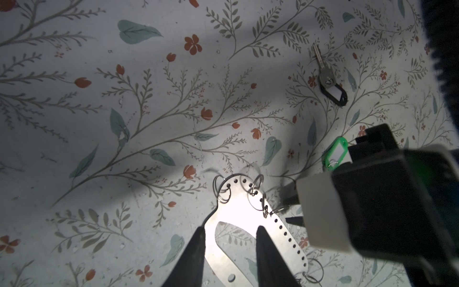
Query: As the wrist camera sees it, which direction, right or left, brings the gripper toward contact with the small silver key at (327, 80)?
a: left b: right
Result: b
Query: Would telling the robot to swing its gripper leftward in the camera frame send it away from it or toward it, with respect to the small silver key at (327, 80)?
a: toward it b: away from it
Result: b
